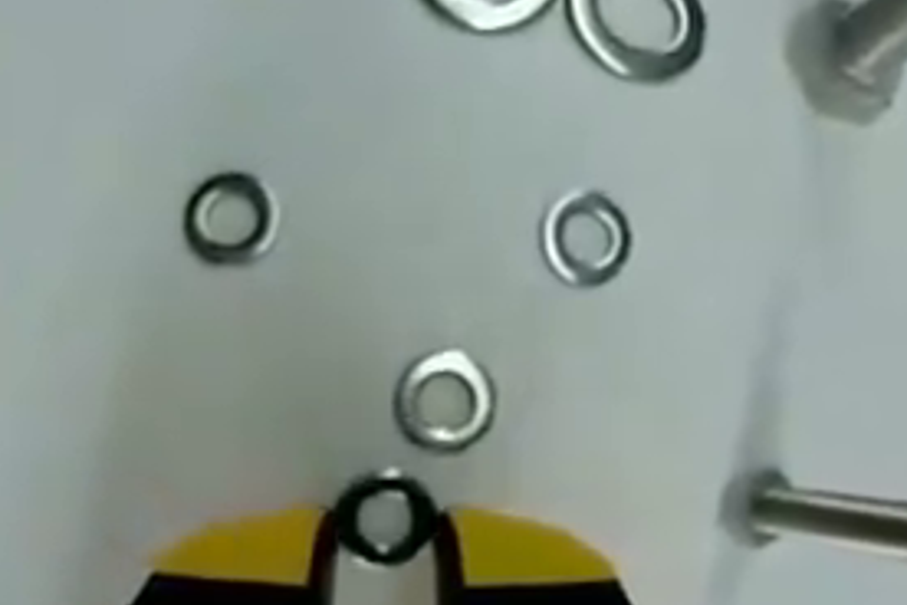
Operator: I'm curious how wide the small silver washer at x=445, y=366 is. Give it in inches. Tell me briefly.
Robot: The small silver washer at x=445, y=366 is roughly 0.7 in across.
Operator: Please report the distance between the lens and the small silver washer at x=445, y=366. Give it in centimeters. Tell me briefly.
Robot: From the lens, the small silver washer at x=445, y=366 is about 12.9 cm away.
